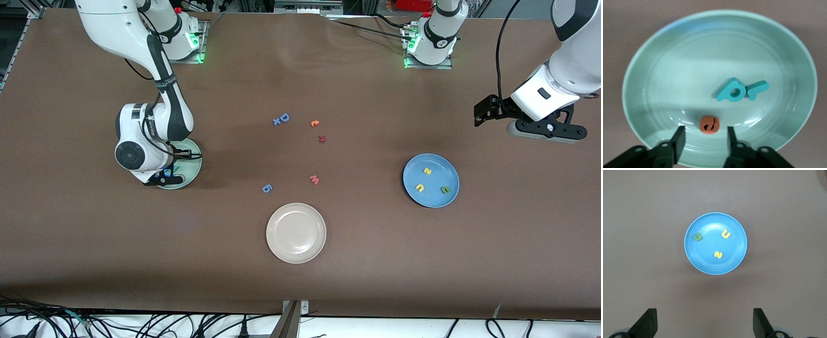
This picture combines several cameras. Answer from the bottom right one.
The forward distance from the fingertips along the gripper's axis to the blue plate near 706,256 is 37cm.
